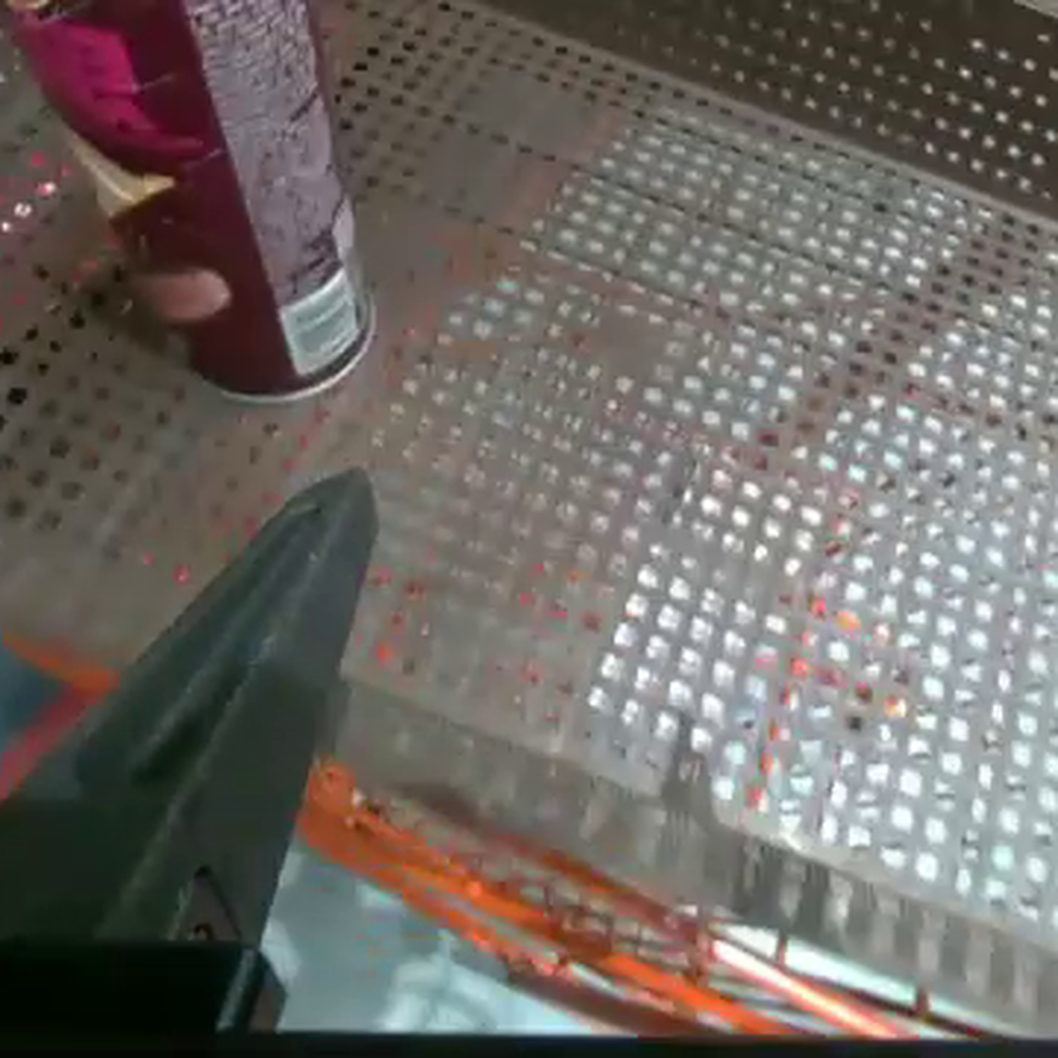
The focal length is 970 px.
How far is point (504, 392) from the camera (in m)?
0.344
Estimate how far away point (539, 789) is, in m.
0.217
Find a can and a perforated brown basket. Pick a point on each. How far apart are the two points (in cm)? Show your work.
Can: pixel (177, 77), depth ~ 21.2 cm
Perforated brown basket: pixel (850, 268), depth ~ 40.0 cm
Offset across the image ~ 18.2 cm
Depth offset = 40.0 - 21.2 = 18.8 cm
Distance = sqrt(offset across the image**2 + depth offset**2) = sqrt(18.2**2 + 18.8**2) = 26.2 cm
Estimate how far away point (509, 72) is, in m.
0.415
